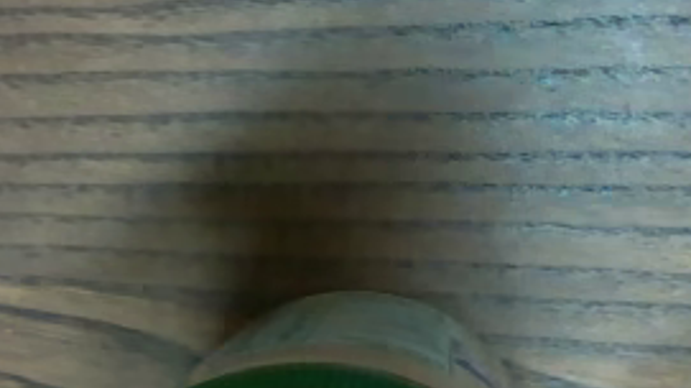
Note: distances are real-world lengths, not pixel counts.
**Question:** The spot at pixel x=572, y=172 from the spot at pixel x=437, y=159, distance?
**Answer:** It comes to 0.025 metres.

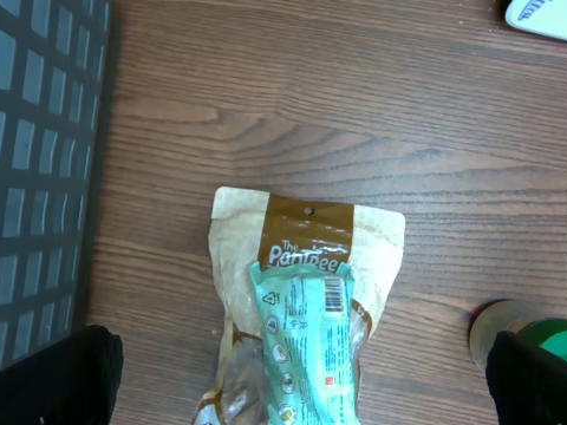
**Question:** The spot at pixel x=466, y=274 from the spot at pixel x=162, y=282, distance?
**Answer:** It comes to 0.249 metres.

